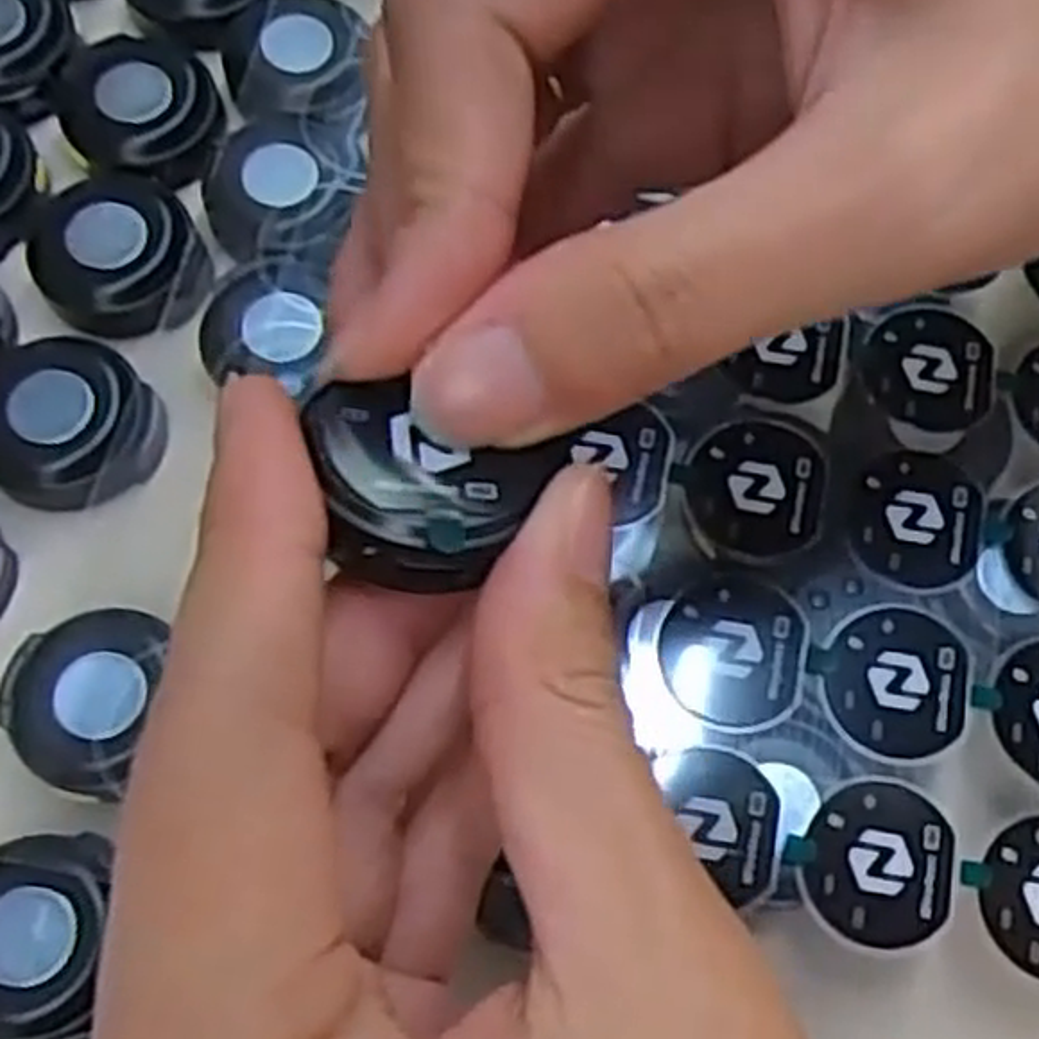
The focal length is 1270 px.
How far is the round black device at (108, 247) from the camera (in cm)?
23.5
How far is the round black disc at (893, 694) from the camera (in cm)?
20.8
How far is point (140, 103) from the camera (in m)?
0.241
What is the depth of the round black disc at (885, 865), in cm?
19.6
